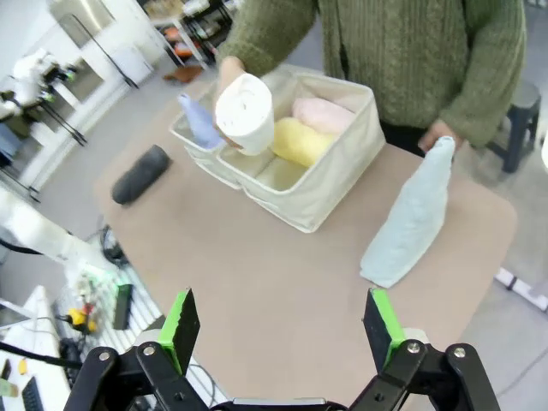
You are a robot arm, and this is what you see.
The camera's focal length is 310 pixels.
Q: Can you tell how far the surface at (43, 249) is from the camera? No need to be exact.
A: 76 centimetres
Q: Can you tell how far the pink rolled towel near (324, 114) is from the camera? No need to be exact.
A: 65 centimetres
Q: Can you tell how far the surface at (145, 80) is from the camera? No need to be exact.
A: 373 centimetres
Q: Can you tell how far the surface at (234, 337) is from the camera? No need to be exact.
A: 55 centimetres
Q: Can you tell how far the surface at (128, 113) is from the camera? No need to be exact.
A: 339 centimetres
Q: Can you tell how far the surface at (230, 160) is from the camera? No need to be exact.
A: 65 centimetres
